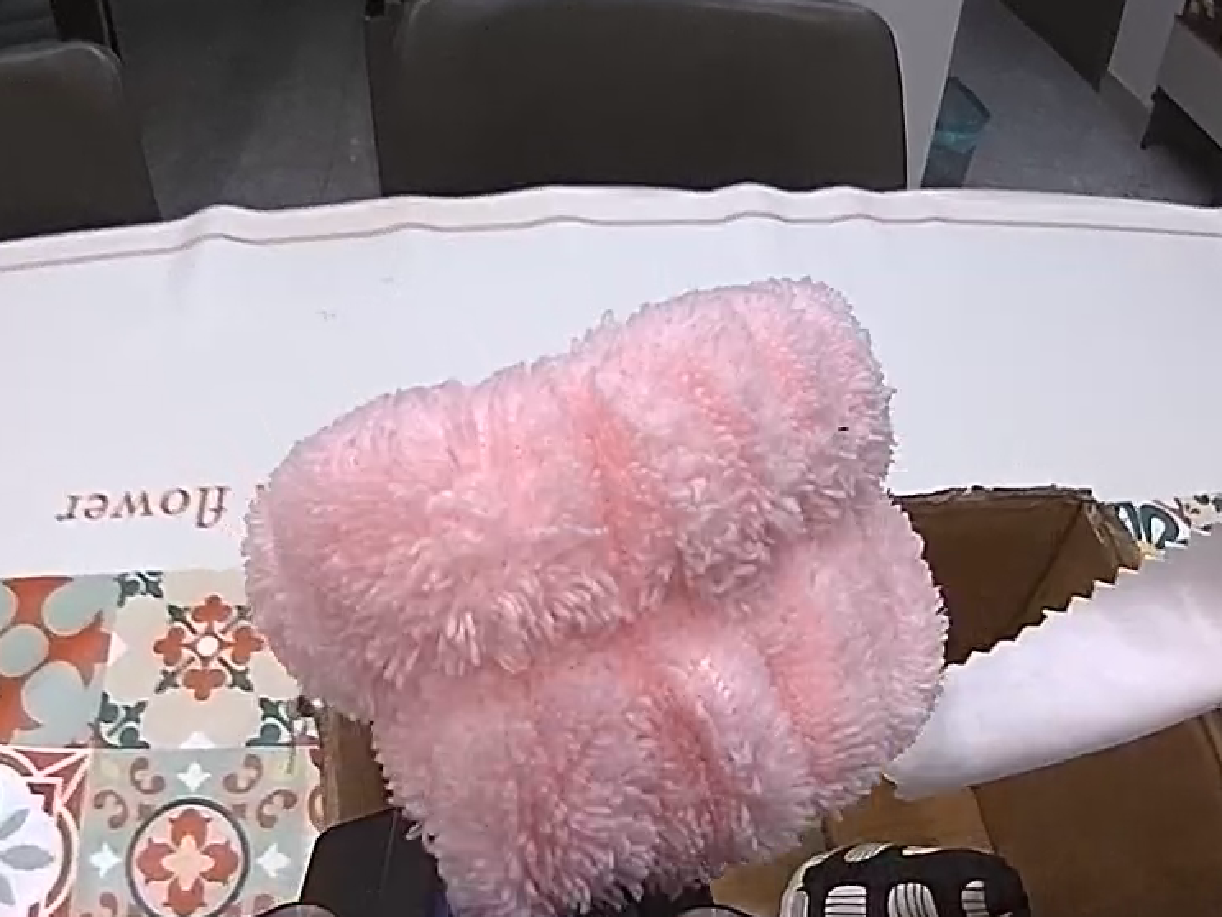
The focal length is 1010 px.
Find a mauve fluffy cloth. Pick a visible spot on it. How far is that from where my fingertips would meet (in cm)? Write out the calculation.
Where the fingertips would meet: pixel (500, 749), depth ~ 13.1 cm
Mauve fluffy cloth: pixel (618, 595), depth ~ 7.8 cm
Ahead = object depth - fingertip depth = 7.8 - 13.1 = -5.3 cm
Right of the fingertips ~ 0.9 cm
Down from the fingertips ~ -2.6 cm
Total distance = sqrt(ahead**2 + right**2 + down**2) = sqrt((-5.3)**2 + 0.9**2 + (-2.6)**2) = 6.0 cm
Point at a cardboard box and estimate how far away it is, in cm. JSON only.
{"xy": [1148, 855], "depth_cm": 24.8}
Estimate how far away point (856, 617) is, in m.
0.09
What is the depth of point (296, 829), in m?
0.37
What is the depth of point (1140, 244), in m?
0.65
